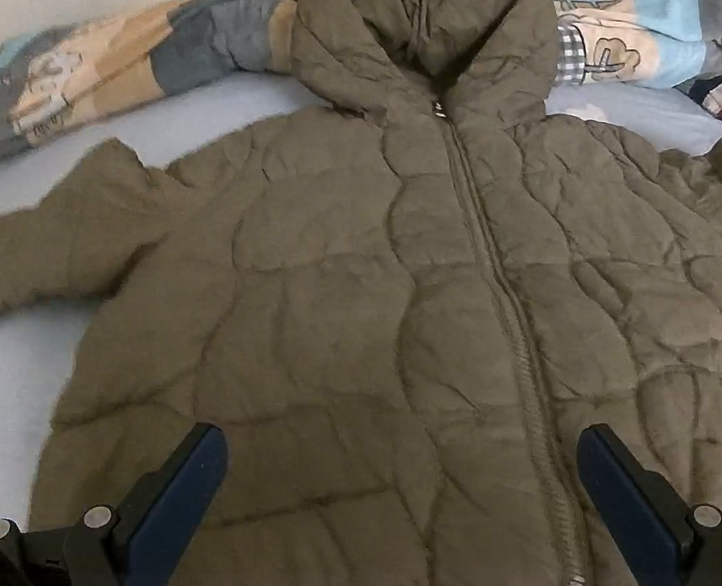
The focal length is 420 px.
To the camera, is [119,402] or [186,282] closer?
[119,402]

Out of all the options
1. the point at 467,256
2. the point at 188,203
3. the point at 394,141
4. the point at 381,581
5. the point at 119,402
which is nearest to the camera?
the point at 381,581

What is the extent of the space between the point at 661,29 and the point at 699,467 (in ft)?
2.044

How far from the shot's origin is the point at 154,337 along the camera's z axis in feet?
0.651

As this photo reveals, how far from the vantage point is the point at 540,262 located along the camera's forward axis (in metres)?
0.229

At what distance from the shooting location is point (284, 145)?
33.4 centimetres

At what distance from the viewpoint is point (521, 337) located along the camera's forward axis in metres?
0.190

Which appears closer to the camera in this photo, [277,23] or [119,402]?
[119,402]

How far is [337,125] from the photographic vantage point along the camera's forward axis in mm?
350

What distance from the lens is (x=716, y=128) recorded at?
0.442m

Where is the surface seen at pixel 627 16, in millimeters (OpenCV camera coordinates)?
(380, -421, 417)

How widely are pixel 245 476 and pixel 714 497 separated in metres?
0.200

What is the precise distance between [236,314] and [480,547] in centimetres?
15.7

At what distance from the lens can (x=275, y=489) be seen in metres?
0.140

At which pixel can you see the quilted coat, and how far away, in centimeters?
(406, 342), 19.1 centimeters

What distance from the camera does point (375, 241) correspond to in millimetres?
247

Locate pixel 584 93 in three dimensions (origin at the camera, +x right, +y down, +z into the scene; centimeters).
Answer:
(30.4, -28.4, 47.1)

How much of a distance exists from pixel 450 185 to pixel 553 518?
0.230 metres
